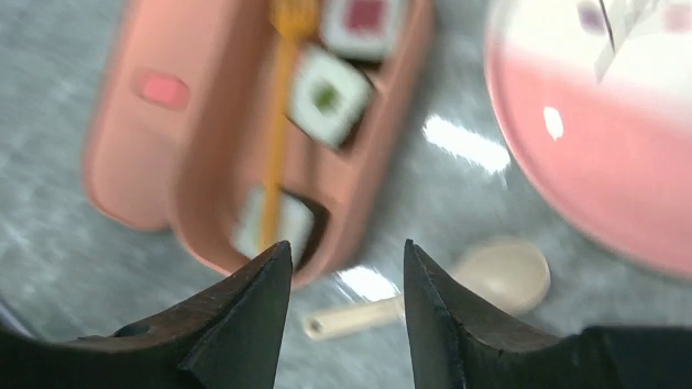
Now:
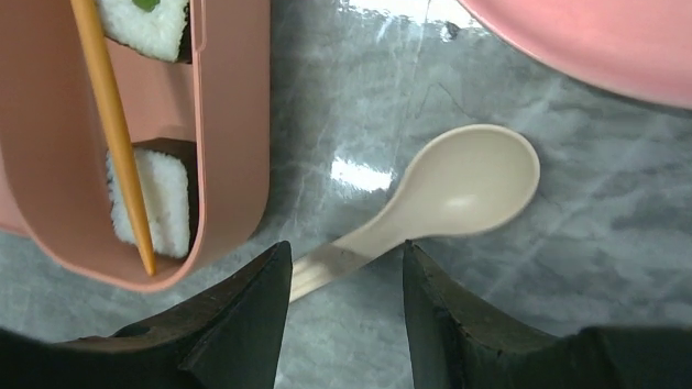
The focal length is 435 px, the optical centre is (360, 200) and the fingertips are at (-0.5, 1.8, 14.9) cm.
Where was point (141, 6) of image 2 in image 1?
[317, 107]
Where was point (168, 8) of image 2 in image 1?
[337, 116]
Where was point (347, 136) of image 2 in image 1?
[421, 224]
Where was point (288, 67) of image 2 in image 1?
[393, 169]
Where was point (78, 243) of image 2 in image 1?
[205, 243]
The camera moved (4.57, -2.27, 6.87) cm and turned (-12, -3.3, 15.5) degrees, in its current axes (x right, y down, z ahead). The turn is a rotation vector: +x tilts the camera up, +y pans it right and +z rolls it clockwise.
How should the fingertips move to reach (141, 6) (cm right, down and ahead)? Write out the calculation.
Same point in image 1: (317, 107)
Lens distortion: small
Without the rotation = (317, 107) rotated by (12, 3.3, -15.5) degrees = (302, 21)
Shift in x = 302 − 141 = 161 px
Pixels from centre = 302 − 360 = -58 px
Depth = (focal length × move right − pixels from centre × move ahead) / shift = (435 × 4.57 − (-58) × 6.87) / 161 = (1987.95 − (-398.46)) / 161 = 2386.41 / 161 = 14.8 cm
Right of the camera ≈ -7.6 cm
Down from the camera ≈ -6.7 cm
From the fingertips = (right, down, depth) − fingertips = (-7.6, -6.7, 14.8) − (-0.5, 1.8, 14.9) = (-7.1, -8.5, -0.1) cm
If I closed now, would that point be between the fingertips? no
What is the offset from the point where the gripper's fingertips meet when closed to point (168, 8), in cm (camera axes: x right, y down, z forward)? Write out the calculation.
Same point in image 1: (337, 116)
Lens distortion: small
Without the rotation = (337, 116) rotated by (12, 3.3, -15.5) degrees = (325, 24)
Shift in x = 325 − 168 = 157 px
Pixels from centre = 325 − 360 = -35 px
Depth = (focal length × move right − pixels from centre × move ahead) / shift = (435 × 4.57 − (-35) × 6.87) / 157 = (1987.95 − (-240.45)) / 157 = 2228.4 / 157 = 14.2 cm
Right of the camera = (x − centre x) × depth / focal length = (168 − 360) × 14.2 / 435 = -6.3 cm
Down from the camera = (y − centre y) × depth / focal length = (8 − 200) × 14.2 / 435 = -6.3 cm
From the fingertips = (right, down, depth) − fingertips = (-6.3, -6.3, 14.2) − (-0.5, 1.8, 14.9) = (-5.8, -8.1, -0.7) cm
If I closed now, would that point be between the fingertips? no
